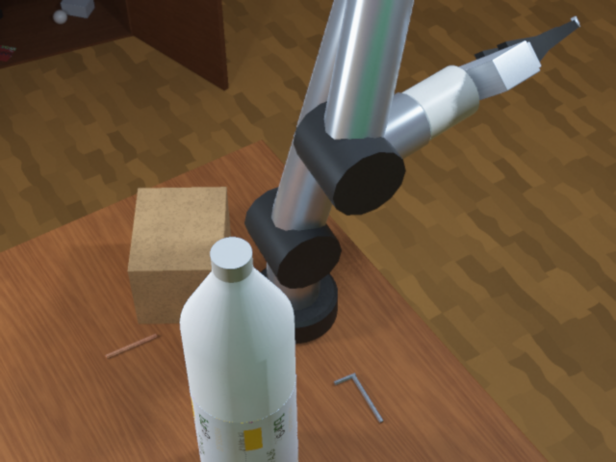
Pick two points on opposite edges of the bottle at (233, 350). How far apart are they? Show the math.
True size ≈ 8.5 cm
Opposite edges: (184, 352), (294, 348)
Apparent size = √((294 - 184)² + (352 - 348)²) = 110 px
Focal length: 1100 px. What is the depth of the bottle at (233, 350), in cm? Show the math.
Depth = focal length × true size / apparent size = 1100 × 8.5 / 110 = 85.0 cm
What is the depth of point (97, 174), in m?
2.425
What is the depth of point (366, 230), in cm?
230.7
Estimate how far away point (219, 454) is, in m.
0.920
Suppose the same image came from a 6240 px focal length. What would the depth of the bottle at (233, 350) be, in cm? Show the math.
Depth = focal length × true size / apparent size = 6240 × 8.5 / 110 = 482.2 cm
